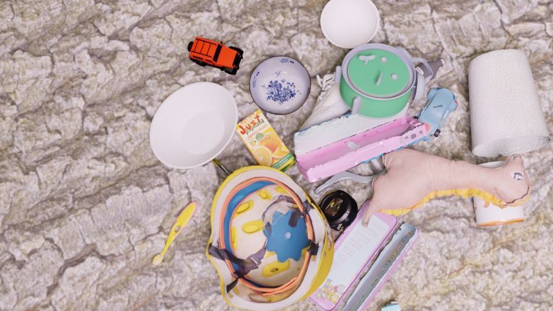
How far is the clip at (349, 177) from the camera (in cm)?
102.7
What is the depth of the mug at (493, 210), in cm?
98.2
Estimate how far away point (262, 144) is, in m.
1.01
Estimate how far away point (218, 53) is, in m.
1.03
